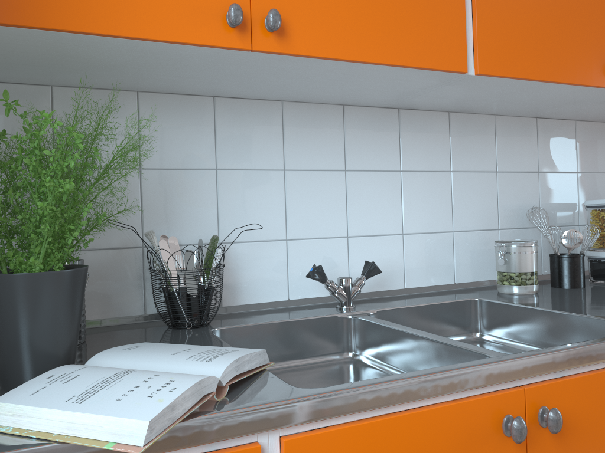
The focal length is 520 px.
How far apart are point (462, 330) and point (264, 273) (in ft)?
1.83

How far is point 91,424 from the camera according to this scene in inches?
22.0

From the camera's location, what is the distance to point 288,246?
4.57ft

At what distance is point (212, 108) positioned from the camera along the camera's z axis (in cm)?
132

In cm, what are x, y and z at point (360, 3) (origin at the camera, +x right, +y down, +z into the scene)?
(15, -45, 107)

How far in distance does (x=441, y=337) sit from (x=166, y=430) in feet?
2.02

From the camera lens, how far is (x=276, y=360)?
1.19 m

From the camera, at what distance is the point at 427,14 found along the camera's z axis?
1143mm

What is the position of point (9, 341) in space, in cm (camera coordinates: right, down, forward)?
(-38, 17, 72)

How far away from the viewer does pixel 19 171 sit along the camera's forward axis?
766 millimetres

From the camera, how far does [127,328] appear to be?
1158 mm

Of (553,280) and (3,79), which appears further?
(553,280)

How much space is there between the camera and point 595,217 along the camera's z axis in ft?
5.38

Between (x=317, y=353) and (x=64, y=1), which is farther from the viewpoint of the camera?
(x=317, y=353)

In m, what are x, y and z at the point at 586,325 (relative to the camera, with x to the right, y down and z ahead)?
(0.65, 0.23, 1.13)

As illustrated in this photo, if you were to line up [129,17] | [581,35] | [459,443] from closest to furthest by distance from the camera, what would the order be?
[459,443] < [129,17] < [581,35]

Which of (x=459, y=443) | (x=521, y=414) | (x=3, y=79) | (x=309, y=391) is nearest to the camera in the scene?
(x=309, y=391)

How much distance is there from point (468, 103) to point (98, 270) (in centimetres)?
110

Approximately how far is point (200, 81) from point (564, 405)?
3.12 feet

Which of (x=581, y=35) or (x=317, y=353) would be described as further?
(x=581, y=35)

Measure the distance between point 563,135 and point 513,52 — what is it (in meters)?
0.72

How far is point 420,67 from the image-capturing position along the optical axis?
113cm

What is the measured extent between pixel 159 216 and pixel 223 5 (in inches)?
20.7
